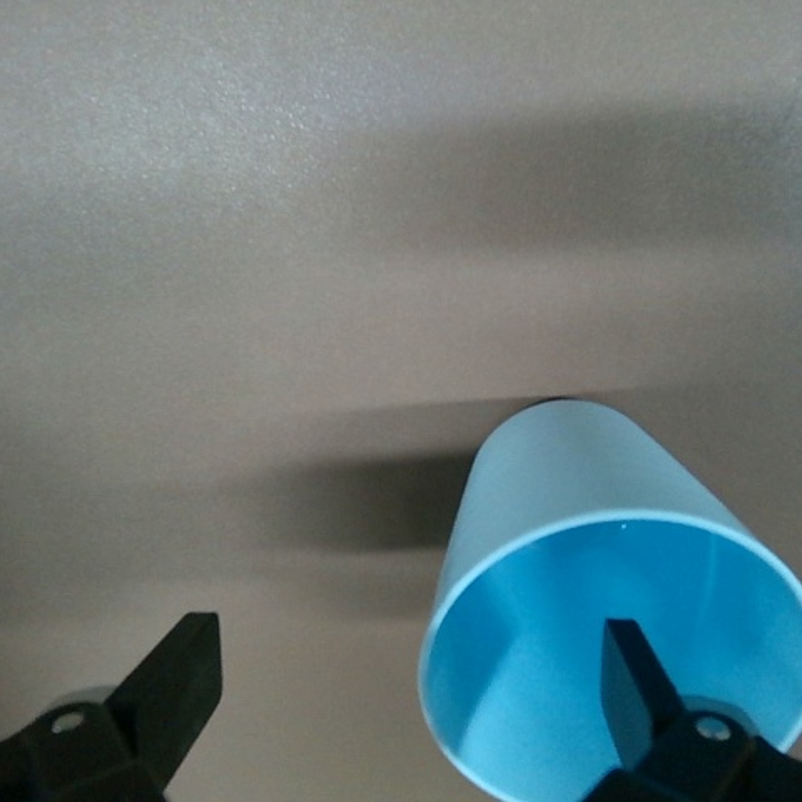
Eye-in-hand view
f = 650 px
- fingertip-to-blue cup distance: 4.0cm
